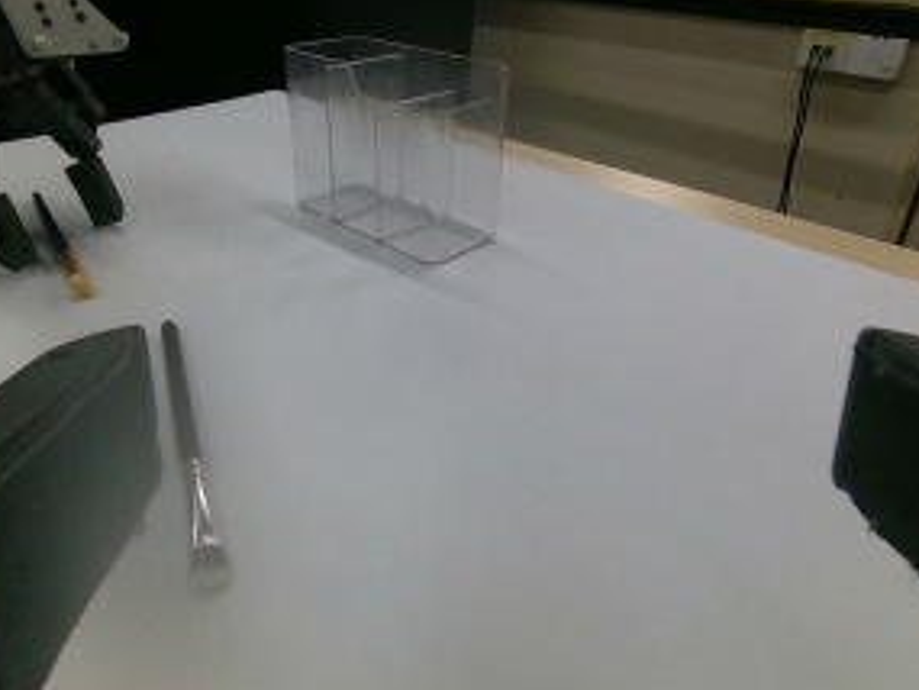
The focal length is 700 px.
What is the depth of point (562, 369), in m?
0.30
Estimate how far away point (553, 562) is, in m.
0.21
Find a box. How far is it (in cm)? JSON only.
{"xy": [395, 104], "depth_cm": 35.9}
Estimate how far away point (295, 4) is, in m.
1.11
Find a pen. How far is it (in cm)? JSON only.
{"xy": [79, 278], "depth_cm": 35.0}
